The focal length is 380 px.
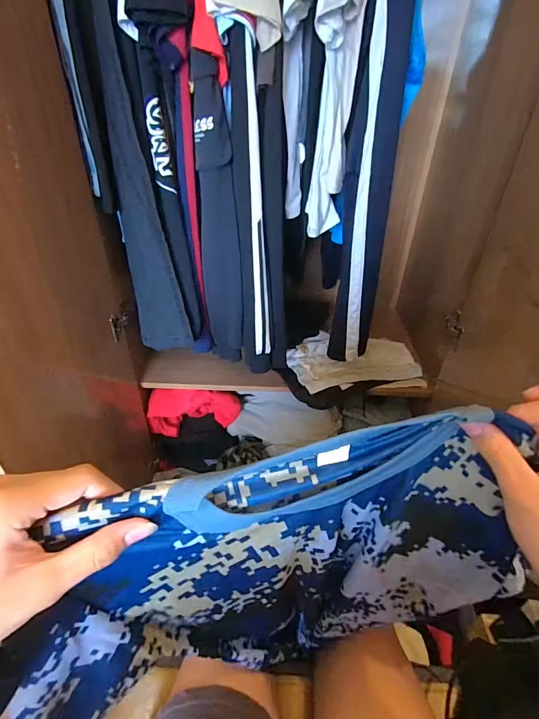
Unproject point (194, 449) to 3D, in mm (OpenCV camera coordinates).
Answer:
(-245, 292, 1243)

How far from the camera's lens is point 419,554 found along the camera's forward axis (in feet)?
1.27

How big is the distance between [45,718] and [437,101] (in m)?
1.44

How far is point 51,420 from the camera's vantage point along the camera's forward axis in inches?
27.05

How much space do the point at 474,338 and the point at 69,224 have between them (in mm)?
1130

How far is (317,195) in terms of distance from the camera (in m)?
0.84

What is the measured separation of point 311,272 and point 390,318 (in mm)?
380

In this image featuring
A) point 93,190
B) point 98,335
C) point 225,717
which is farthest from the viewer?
point 98,335

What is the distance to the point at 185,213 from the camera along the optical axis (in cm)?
78.7

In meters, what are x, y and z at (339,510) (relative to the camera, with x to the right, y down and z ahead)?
(0.059, 0.128, 0.324)

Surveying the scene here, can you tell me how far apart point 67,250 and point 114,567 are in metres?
0.59

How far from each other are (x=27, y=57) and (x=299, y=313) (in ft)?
3.21

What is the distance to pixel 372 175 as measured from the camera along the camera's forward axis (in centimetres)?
74.3

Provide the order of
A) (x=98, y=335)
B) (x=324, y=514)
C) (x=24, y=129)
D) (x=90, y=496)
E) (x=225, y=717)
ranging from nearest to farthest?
(x=90, y=496) < (x=324, y=514) < (x=225, y=717) < (x=24, y=129) < (x=98, y=335)

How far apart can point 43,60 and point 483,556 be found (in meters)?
0.91

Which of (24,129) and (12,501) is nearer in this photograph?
(12,501)

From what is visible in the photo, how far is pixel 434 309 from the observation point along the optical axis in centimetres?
132.3

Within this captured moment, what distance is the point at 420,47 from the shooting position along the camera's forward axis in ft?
2.21

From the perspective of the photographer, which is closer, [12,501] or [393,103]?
[12,501]

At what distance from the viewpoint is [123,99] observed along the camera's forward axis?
0.65m

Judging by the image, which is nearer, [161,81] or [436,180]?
[161,81]

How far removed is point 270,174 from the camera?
0.77m

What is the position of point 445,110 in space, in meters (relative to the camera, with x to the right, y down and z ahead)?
(0.502, -0.711, 1.087)
